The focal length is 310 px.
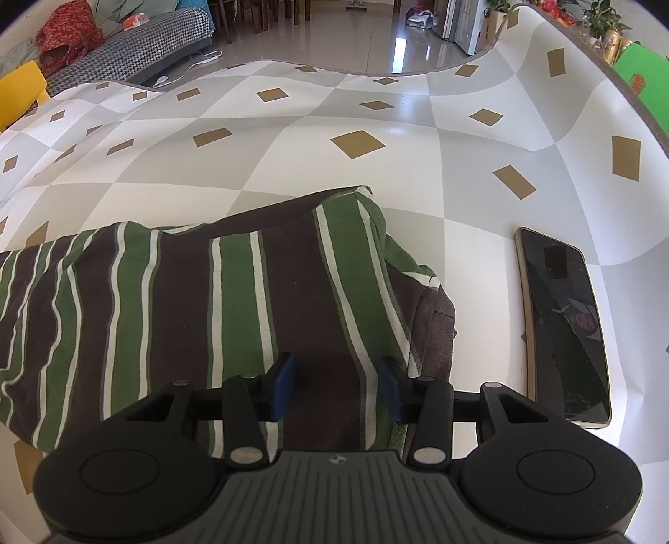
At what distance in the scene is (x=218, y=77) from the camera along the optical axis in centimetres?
49.2

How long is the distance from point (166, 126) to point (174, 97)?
126 mm

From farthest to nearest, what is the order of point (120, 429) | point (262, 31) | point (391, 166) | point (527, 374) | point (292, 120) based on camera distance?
point (262, 31)
point (292, 120)
point (391, 166)
point (527, 374)
point (120, 429)

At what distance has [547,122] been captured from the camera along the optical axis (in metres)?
0.311

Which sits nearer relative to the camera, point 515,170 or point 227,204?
point 227,204

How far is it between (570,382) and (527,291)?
0.240 ft

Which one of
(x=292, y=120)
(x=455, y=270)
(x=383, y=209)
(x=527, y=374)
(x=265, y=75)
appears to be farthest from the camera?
(x=265, y=75)

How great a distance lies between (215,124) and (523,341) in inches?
17.18

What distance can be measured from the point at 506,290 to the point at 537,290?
2.5 centimetres

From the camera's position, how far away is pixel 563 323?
0.588 feet

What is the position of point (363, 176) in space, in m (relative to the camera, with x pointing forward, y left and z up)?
(0.265, -0.024, 0.101)

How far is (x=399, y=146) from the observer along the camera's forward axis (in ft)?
0.968

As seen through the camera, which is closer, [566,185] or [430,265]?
[430,265]

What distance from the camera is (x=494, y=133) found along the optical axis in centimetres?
36.1

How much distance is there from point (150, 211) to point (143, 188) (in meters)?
0.046

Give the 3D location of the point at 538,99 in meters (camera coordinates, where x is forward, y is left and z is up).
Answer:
(0.323, -0.298, 0.281)

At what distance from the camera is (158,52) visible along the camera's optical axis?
1.079 m

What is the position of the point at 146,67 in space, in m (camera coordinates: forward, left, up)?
(1.051, 0.966, 1.132)

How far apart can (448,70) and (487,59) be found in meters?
0.094

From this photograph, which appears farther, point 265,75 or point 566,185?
point 265,75

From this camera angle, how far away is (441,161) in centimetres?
28.5

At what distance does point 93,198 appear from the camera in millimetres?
264

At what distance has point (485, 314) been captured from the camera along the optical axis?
0.192 meters
